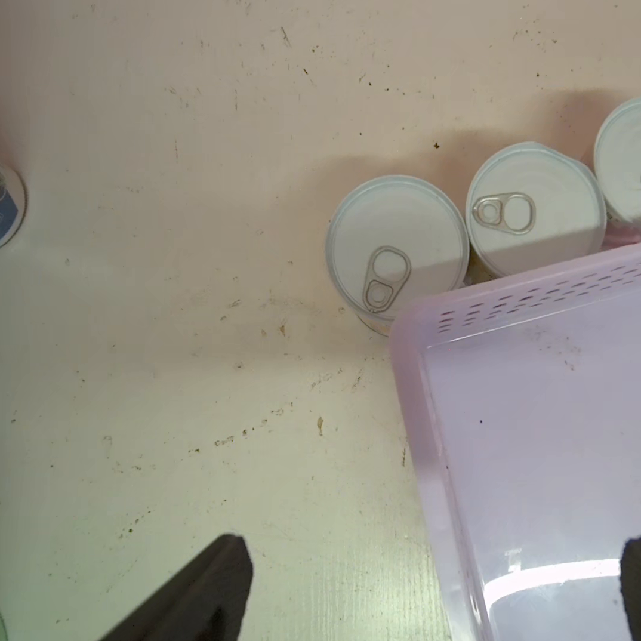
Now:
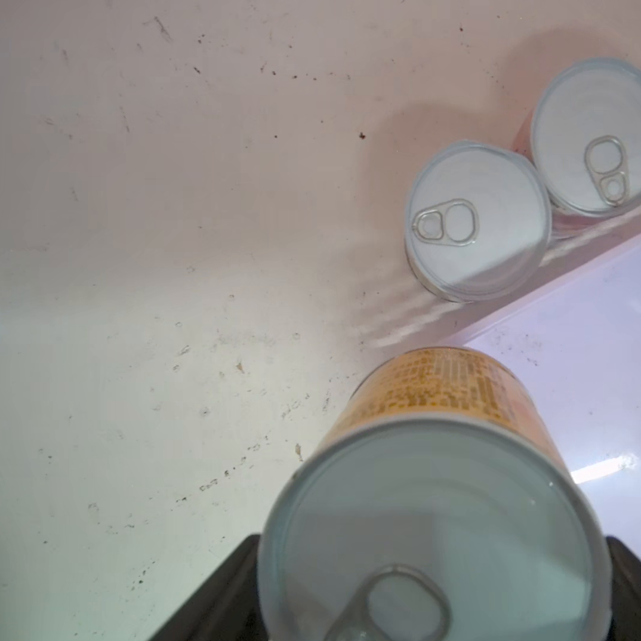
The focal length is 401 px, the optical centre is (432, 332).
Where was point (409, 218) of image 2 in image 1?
[474, 201]
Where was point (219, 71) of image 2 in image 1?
[323, 75]
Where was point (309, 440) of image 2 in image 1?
[332, 415]
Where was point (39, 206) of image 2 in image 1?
[143, 156]
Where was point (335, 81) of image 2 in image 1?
[420, 98]
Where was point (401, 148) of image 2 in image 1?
[469, 161]
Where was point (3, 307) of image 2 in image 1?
[86, 234]
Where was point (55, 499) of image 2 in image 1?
[74, 424]
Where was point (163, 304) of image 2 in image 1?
[226, 257]
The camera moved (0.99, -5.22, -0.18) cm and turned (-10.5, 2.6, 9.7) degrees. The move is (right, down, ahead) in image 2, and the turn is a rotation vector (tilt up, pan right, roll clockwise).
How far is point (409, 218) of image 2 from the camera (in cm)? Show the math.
In image 1: (474, 201)
Lens distortion: small, but non-square pixels can throw off triangulation
Depth by eye ≈ 20.1 cm
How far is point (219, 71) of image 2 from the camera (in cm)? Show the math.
In image 1: (323, 75)
Lens distortion: small, but non-square pixels can throw off triangulation
Depth by eye ≈ 24.8 cm
